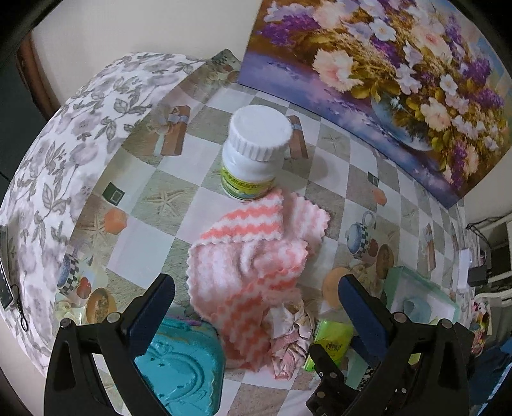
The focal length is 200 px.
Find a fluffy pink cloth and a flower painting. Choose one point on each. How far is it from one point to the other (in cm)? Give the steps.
Fluffy pink cloth: at (246, 265), depth ≈ 19.7 cm
Flower painting: at (399, 87), depth ≈ 20.2 cm
Offset across the image ≈ 36.4 cm
Depth offset = 20.2 - 19.7 = 0.5 cm
Distance = √(offset across the image² + depth offset²) = √(36.4² + 0.5²) = 36.4 cm
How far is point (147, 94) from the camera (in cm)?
25.8
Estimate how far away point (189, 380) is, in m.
0.089
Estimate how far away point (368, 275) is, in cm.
23.1
